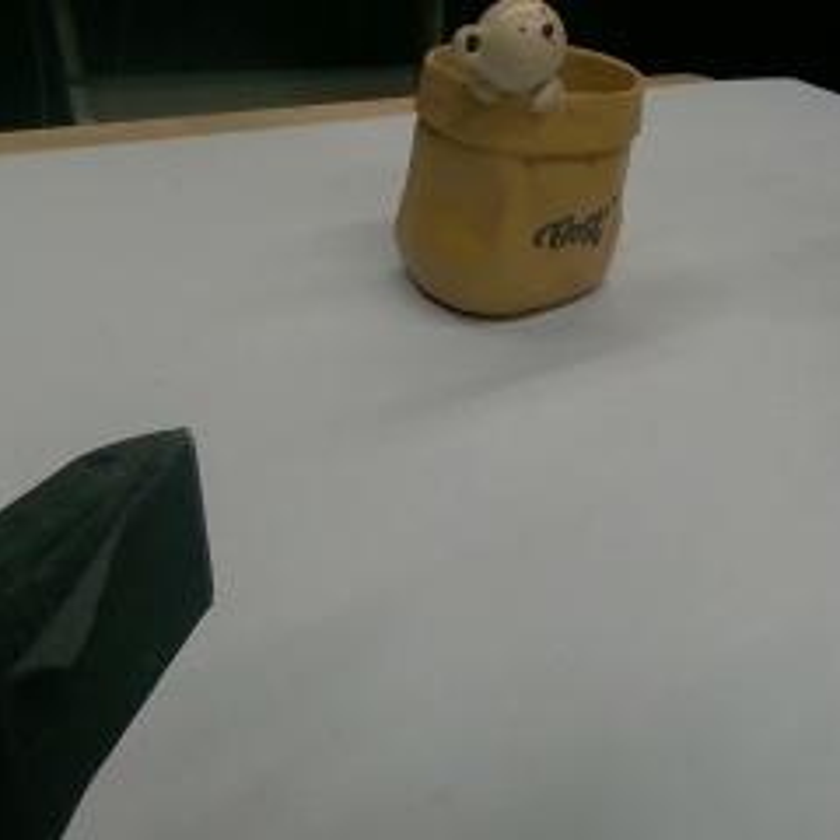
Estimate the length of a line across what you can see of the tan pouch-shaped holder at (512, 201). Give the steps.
True span ~ 7.4 cm
Edge pixels: (409, 162), (620, 197)
Span in the image = sqrt((620 - 409)**2 + (197 - 162)**2) = 214 px
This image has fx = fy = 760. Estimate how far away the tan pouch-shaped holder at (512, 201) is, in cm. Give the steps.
Depth = focal length * true span / span in the image = 760 * 7.4 / 214 = 26.3 cm
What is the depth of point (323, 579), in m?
0.174
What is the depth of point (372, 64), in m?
1.711
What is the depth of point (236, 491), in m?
0.193
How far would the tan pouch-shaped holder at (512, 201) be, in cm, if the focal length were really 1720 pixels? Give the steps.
Depth = focal length * true span / span in the image = 1720 * 7.4 / 214 = 59.5 cm
